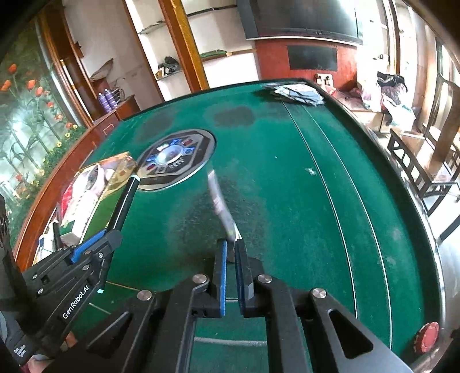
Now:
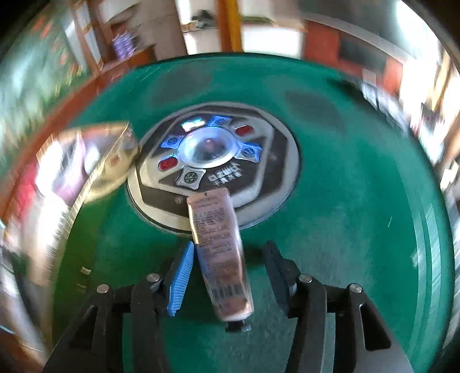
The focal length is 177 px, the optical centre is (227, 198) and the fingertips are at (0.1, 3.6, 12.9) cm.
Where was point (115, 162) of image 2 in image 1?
[123, 173]
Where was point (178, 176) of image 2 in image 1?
[155, 170]
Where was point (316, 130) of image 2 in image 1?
[229, 129]
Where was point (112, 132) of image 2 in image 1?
[119, 159]
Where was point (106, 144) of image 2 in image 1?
[117, 165]
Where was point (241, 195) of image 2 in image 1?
[183, 168]
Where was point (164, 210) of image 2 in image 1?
[149, 184]
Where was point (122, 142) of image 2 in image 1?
[126, 163]
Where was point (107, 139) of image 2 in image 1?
[117, 163]
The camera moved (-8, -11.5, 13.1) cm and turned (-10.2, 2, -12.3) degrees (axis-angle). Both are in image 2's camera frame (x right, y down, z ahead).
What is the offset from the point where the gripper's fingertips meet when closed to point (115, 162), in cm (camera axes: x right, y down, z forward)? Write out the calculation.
In image 1: (123, 173)
Lens distortion: too large to triangulate
Estimated depth ≈ 15.6 cm
Right of the camera ≈ -11.7 cm
Down from the camera ≈ -3.8 cm
From the fingertips = (right, down, depth) - fingertips = (-11.7, -3.8, 15.6) - (0.1, 3.6, 12.9) = (-11.8, -7.4, 2.7) cm
If I closed now, would that point be between the fingertips? no
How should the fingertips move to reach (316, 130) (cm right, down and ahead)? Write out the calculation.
In image 1: (229, 129)
Lens distortion: too large to triangulate
Estimated depth ≈ 18.7 cm
Right of the camera ≈ 11.0 cm
Down from the camera ≈ -8.3 cm
From the fingertips = (right, down, depth) - fingertips = (11.0, -8.3, 18.7) - (0.1, 3.6, 12.9) = (10.9, -11.9, 5.8) cm
If I closed now, would that point be between the fingertips? no
